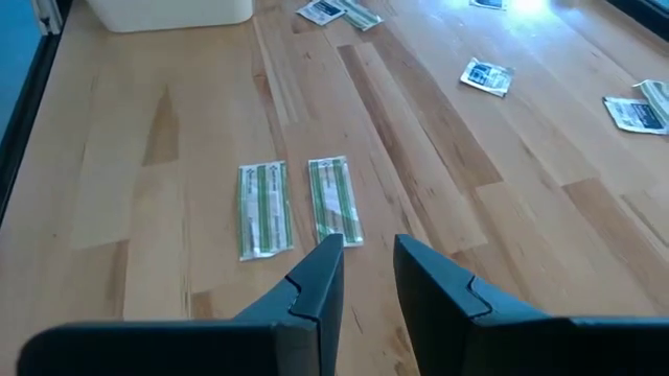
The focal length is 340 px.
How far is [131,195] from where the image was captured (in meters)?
0.279

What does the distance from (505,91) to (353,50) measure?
6.95 inches

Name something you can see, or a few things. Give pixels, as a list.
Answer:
- white bin [167, 13]

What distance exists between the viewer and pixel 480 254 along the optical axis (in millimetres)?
256

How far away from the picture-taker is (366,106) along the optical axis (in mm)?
347

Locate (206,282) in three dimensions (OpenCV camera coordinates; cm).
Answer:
(-9.5, 6.6, 23.9)

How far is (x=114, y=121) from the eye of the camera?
32.7 cm

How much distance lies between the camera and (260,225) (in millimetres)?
266

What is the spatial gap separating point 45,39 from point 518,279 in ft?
1.852

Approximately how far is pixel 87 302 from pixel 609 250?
384 mm

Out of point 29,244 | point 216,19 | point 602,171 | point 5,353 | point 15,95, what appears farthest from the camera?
point 216,19

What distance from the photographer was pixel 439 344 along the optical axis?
70mm

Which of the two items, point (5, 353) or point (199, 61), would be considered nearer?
point (5, 353)

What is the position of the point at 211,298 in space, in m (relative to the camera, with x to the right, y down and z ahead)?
(-0.089, 0.076, 0.233)

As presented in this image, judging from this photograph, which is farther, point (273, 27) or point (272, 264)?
point (273, 27)

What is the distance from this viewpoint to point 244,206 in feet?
0.905

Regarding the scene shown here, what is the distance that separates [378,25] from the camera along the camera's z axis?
43.5 cm

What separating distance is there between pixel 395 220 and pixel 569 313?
135 mm
